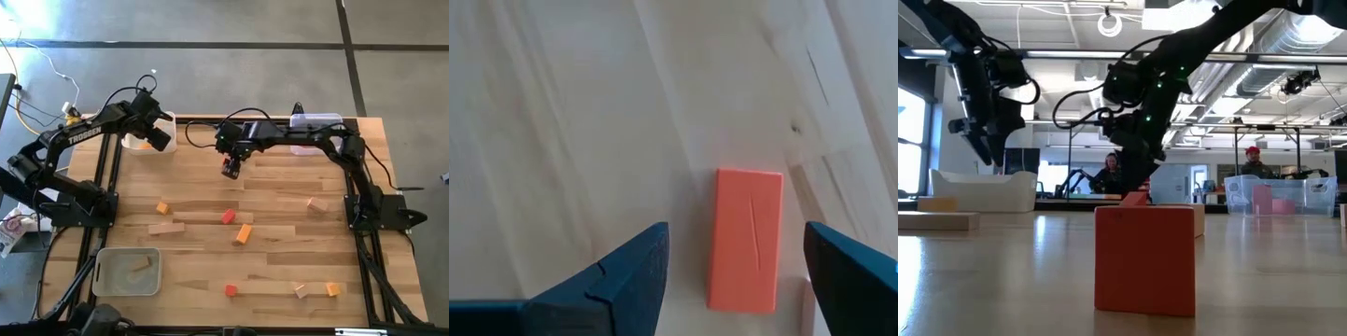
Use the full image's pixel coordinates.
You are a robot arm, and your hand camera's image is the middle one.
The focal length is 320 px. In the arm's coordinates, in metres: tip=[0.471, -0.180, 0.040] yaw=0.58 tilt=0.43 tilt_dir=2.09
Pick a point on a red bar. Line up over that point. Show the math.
Red bar: pixel (748, 239)
Where the gripper would land: (733, 228)
Offset right in the image ≈ 0.006 m
Offset up in the image ≈ -0.004 m
Image right, in the arm's axes = (cos(yaw), sin(yaw)) = (cos(0.58), sin(0.58)) = (0.836, 0.548)
Image up, in the arm's axes = (-sin(yaw), cos(yaw)) = (-0.548, 0.836)
Move = offset right × image right + offset up × image up = 0.006 × (0.836, 0.548) + (-0.004) × (-0.548, 0.836) = (0.007, 0.000) m
New position = tip + move = (0.471, -0.180) + (0.007, 0.000) = (0.478, -0.180) m
Length of the move = √(0.007² + 0.000²) = 0.007 m
Already lined up (within 0.02 m)? 0.007 < 0.02, so yes
